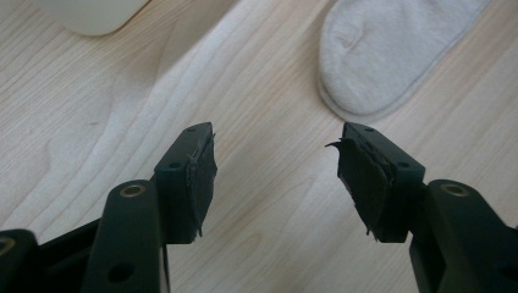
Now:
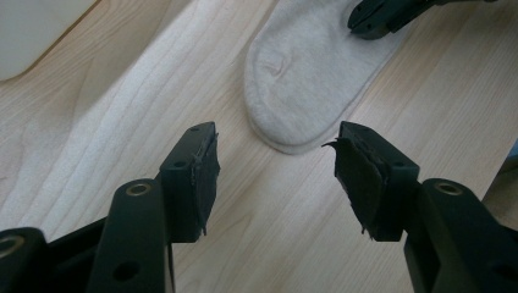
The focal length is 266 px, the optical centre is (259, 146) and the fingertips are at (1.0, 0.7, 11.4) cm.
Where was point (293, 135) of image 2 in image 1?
[361, 103]
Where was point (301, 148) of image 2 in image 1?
[365, 119]
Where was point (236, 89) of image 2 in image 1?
[307, 58]
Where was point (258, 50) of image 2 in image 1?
[333, 21]
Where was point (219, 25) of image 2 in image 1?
out of view
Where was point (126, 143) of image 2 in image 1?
[202, 100]
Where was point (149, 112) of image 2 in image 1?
[225, 74]
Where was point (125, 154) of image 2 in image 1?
[200, 111]
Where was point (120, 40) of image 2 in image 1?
[202, 6]
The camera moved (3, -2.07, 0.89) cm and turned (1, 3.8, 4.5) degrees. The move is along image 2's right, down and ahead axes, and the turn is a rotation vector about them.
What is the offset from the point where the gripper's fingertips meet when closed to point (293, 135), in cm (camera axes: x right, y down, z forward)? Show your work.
Match in image 1: (361, 103)
Lens distortion: small
With the camera's turn undone = (361, 103) rotated by (-1, -3.8, -4.5) degrees = (338, 102)
Shift in x = 338 - 293 = 45 px
Pixels from centre = 338 - 259 = 79 px
Depth = (focal length · move right - pixels from centre · move ahead) / shift = (266 · 3 - 79 · 0.89) / 45 = (798 - 70.31) / 45 = 727.69 / 45 = 16.2 cm
Right of the camera = (x - centre x) · depth / focal length = (293 - 259) · 16.2 / 266 = 2.1 cm
Down from the camera = (y - centre y) · depth / focal length = (135 - 146) · 16.2 / 266 = -0.7 cm
From the fingertips = (right, down, depth) - fingertips = (2.1, -0.7, 16.2) - (1.0, 0.7, 11.4) = (1.1, -1.4, 4.8) cm
Would the fingertips close on that exact spot? no
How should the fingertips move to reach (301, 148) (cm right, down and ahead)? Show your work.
Match in image 1: (365, 119)
Lens distortion: small
With the camera's turn undone = (365, 119) rotated by (-1, -3.8, -4.5) degrees = (343, 117)
Shift in x = 343 - 301 = 42 px
Pixels from centre = 343 - 259 = 84 px
Depth = (focal length · move right - pixels from centre · move ahead) / shift = (266 · 3 - 84 · 0.89) / 42 = (798 - 74.76) / 42 = 723.24 / 42 = 17.2 cm
Right of the camera = (x - centre x) · depth / focal length = (301 - 259) · 17.2 / 266 = 2.7 cm
Down from the camera = (y - centre y) · depth / focal length = (148 - 146) · 17.2 / 266 = 0.1 cm
From the fingertips = (right, down, depth) - fingertips = (2.7, 0.1, 17.2) - (1.0, 0.7, 11.4) = (1.7, -0.6, 5.8) cm
Would the fingertips close on that exact spot? no
